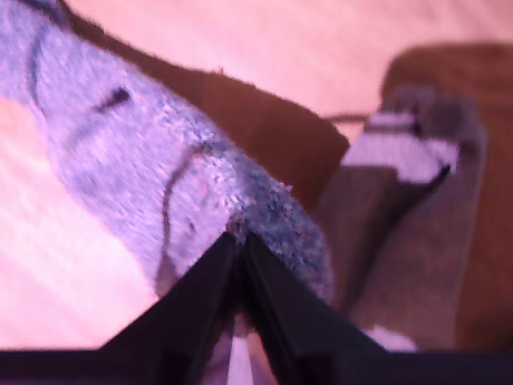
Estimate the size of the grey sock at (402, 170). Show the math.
True size ≈ 9.4 cm
Edges: (377, 325), (417, 86)
Size in pixels = √((417 − 377)² + (325 − 86)²) = 242 px
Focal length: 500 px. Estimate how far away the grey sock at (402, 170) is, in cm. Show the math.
Depth = focal length × true size / size in pixels = 500 × 9.4 / 242 = 19.4 cm
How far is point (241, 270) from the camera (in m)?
0.118
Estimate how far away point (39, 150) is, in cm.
25.8
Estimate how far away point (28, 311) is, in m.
0.258
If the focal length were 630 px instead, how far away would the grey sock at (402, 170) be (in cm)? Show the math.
Depth = focal length × true size / size in pixels = 630 × 9.4 / 242 = 24.5 cm
